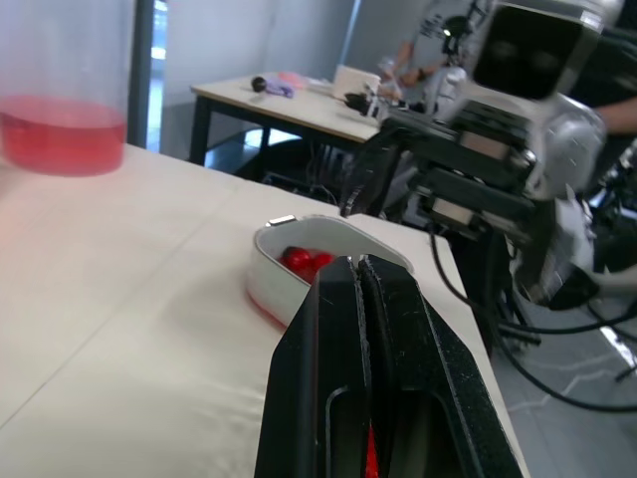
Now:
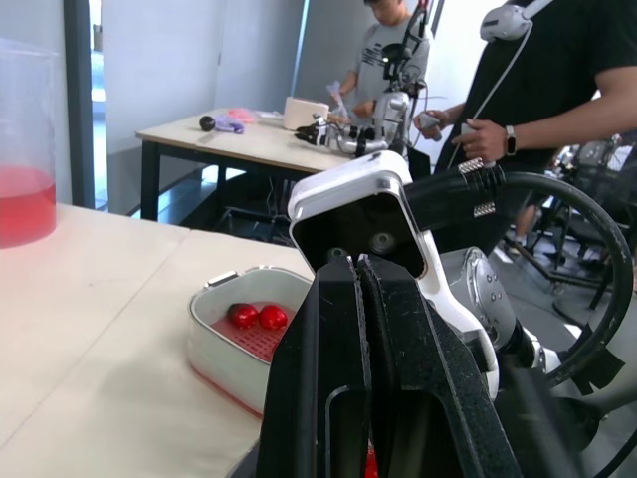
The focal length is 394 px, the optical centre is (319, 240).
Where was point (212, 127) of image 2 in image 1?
[263, 89]
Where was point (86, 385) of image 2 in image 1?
[156, 301]
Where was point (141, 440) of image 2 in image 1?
[206, 352]
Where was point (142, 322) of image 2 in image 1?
[203, 254]
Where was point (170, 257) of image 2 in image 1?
[226, 202]
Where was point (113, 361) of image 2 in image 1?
[179, 284]
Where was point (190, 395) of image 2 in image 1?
[248, 321]
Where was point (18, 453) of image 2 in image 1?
[103, 345]
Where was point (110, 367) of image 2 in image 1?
[176, 289]
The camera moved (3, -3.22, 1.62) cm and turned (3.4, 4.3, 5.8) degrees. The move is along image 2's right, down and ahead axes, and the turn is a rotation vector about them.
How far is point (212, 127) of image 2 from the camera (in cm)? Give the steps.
In image 1: (263, 89)
Lens distortion: small
Corrected for the turn = (263, 89) rotated by (-3.4, -4.3, -5.8) degrees = (220, 121)
Shift in x = 220 - 212 = 8 px, too small to triangulate
Depth ≈ 154.0 cm
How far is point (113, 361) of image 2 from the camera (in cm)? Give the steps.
In image 1: (179, 284)
Lens distortion: small
Corrected for the turn = (179, 284) rotated by (-3.4, -4.3, -5.8) degrees = (150, 326)
Shift in x = 150 - 113 = 37 px
Pixels from centre = 150 - 319 = -169 px
Depth = (focal length × move right - pixels from centre × move ahead) / shift = (394 × 3 - (-169) × 1.62) / 37 = (1182 - (-273.78)) / 37 = 1455.78 / 37 = 39.3 cm
